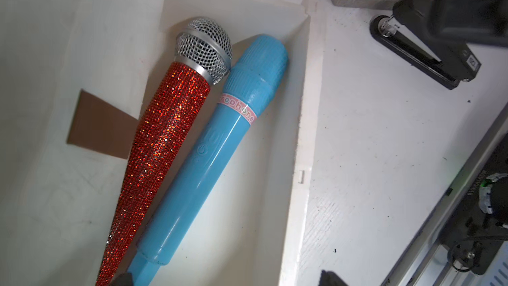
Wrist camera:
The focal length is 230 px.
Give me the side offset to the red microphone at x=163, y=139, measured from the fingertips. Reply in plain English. Centering the tool tip on the red microphone at x=163, y=139 calls for a sideways translation of 5.2 centimetres left.
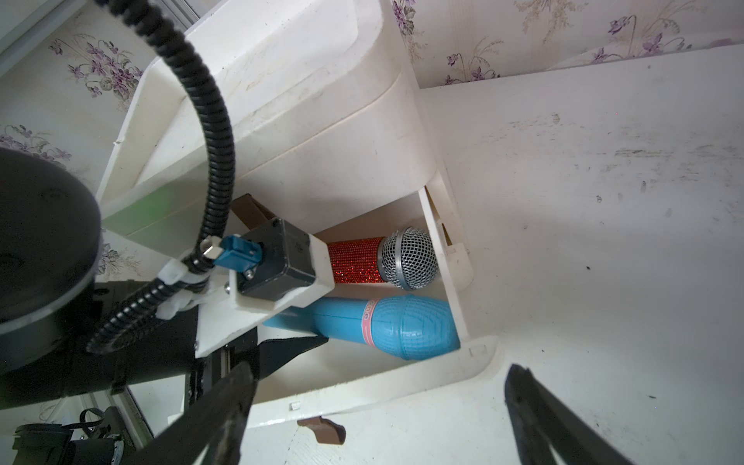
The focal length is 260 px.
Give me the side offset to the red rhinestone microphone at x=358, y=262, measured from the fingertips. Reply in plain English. Centering the tool tip on the red rhinestone microphone at x=358, y=262 calls for a sideways translation of 1.7 centimetres left.
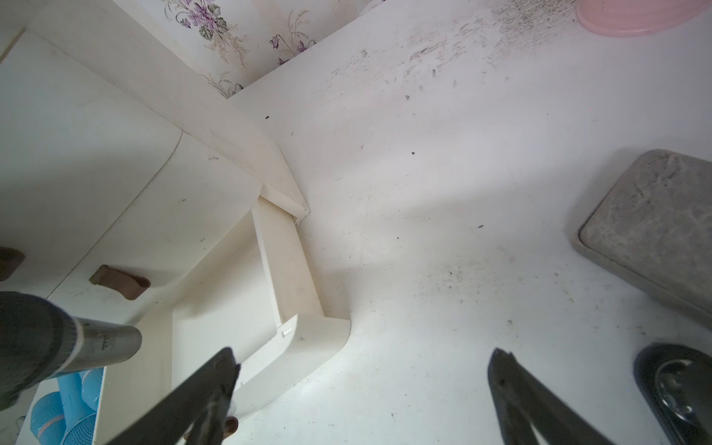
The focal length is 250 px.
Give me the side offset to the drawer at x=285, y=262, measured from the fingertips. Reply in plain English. Centering the tool tip on the drawer at x=285, y=262 calls for a sideways translation of 6.9 centimetres left.
